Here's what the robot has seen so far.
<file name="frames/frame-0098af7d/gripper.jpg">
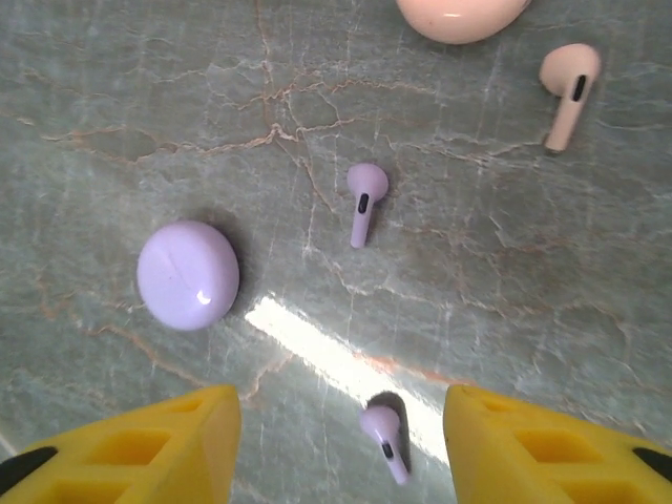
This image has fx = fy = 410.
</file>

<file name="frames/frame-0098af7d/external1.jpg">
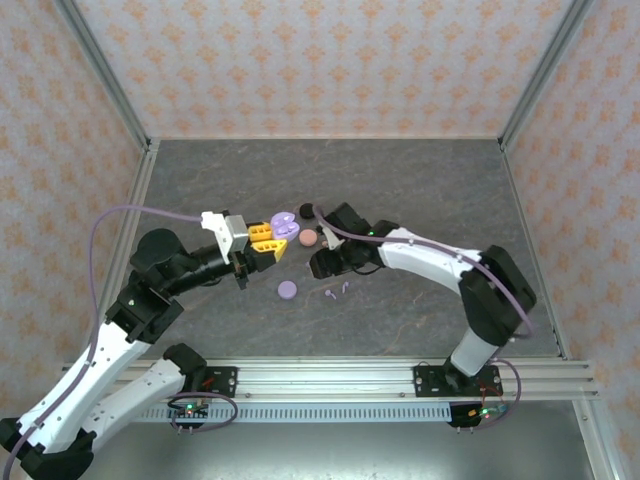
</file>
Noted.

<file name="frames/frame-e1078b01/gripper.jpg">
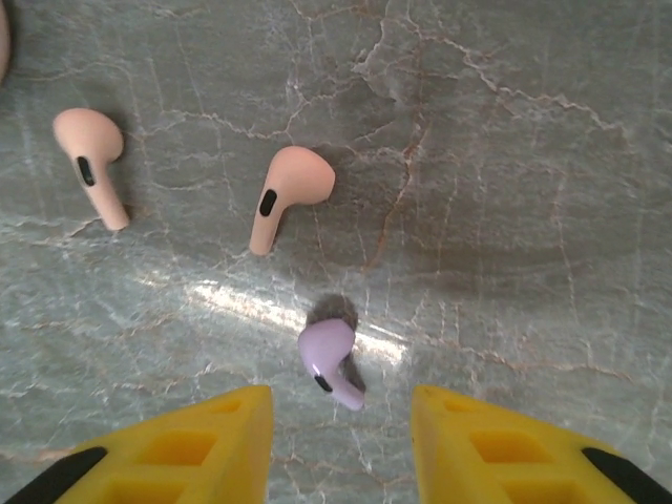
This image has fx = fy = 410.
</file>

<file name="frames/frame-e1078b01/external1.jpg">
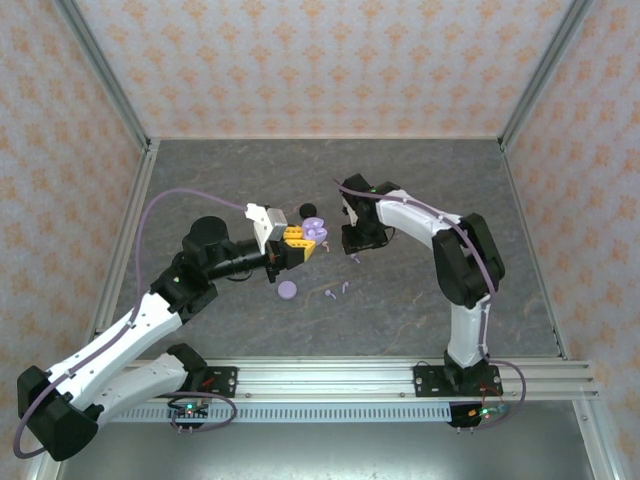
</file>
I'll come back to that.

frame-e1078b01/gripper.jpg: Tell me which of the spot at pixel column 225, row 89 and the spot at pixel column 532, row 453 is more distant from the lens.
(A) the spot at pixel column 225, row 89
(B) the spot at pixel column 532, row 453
A
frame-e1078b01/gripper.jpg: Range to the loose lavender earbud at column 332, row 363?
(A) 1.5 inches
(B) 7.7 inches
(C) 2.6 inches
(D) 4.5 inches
D
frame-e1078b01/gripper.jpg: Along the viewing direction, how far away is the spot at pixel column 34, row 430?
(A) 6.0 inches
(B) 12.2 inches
A
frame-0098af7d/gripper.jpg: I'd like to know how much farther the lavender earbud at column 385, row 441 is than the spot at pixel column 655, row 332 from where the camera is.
0.9 inches
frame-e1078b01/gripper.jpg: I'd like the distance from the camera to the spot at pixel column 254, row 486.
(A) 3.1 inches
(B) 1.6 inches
A
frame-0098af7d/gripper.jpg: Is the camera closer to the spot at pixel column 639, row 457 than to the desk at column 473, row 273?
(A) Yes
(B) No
A
